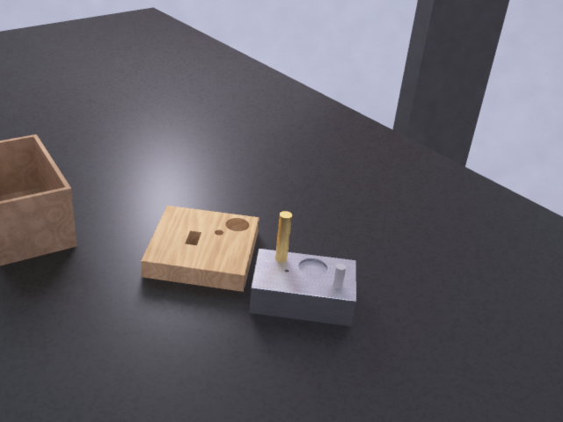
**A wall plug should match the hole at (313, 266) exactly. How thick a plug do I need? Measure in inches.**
1.2 inches

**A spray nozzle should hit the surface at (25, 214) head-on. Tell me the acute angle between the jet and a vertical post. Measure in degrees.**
90°

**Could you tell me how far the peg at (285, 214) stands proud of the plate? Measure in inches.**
2.2 inches

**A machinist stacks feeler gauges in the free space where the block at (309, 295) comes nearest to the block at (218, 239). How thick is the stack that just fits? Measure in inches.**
0.4 inches

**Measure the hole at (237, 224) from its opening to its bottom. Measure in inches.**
0.5 inches

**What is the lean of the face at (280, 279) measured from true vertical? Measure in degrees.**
90°

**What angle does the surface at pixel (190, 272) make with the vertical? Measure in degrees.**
1°

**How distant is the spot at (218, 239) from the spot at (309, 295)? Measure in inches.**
5.5 inches

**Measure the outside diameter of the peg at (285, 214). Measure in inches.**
0.5 inches

